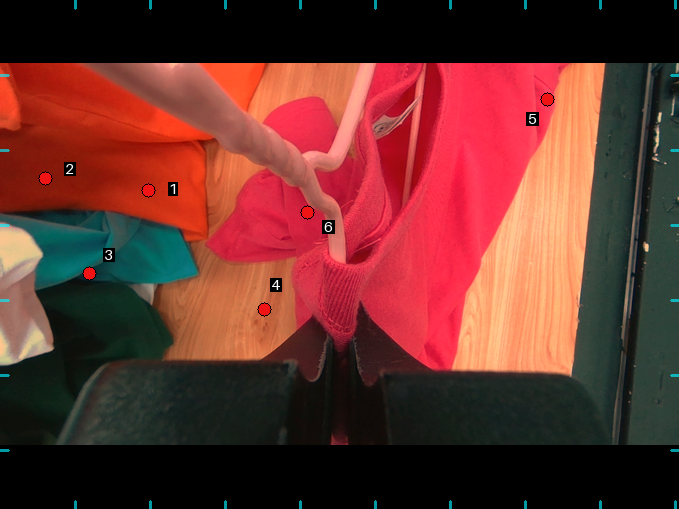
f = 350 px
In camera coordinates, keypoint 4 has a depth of 344 mm.
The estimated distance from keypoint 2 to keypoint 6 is 218 mm.
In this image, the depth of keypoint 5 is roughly 271 mm.
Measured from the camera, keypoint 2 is 282 mm away.
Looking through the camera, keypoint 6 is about 310 mm away.
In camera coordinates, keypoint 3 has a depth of 326 mm.
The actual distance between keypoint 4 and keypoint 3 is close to 168 mm.
